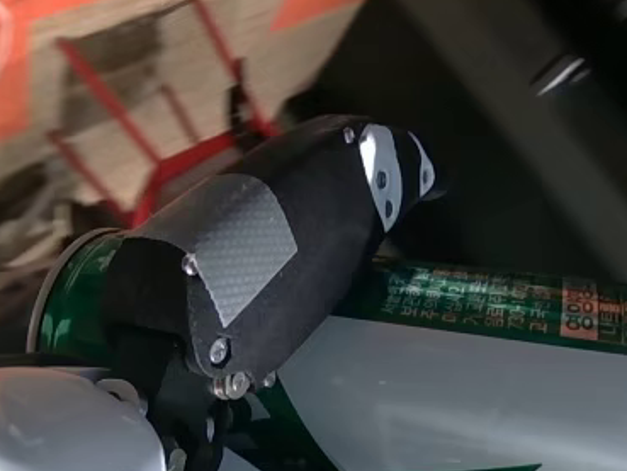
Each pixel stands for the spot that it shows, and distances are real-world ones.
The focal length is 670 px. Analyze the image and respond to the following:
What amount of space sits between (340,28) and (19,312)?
1.703 meters

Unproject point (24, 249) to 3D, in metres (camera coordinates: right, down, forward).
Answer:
(-1.031, 0.051, 2.411)

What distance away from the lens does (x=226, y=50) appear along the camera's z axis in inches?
84.18

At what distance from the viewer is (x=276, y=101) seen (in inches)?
125.80

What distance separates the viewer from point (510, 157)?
257.3 cm

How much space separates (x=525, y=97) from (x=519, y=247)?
0.641 metres

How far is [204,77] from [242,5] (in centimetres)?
36.1

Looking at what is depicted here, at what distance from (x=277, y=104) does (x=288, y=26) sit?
0.769 m

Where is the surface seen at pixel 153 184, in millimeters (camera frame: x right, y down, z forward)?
(-437, -138, 1858)

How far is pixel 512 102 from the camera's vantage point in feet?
8.059

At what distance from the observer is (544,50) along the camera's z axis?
7.436ft

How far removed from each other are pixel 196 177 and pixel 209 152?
3.67 inches

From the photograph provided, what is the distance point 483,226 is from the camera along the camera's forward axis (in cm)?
283.6

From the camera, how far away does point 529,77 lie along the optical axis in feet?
7.745

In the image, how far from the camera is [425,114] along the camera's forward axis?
9.168 ft

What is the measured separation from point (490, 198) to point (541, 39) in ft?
2.290

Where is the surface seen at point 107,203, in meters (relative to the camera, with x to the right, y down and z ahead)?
(-0.674, -0.104, 2.223)

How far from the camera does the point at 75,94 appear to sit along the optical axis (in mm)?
2008
